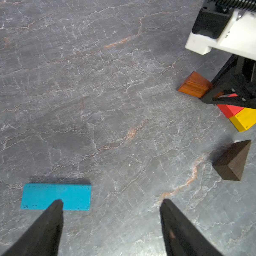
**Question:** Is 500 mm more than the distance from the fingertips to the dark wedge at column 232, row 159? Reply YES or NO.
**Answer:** YES

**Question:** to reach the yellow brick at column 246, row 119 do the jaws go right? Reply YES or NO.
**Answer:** YES

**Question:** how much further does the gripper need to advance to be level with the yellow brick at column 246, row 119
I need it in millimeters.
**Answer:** 159 mm

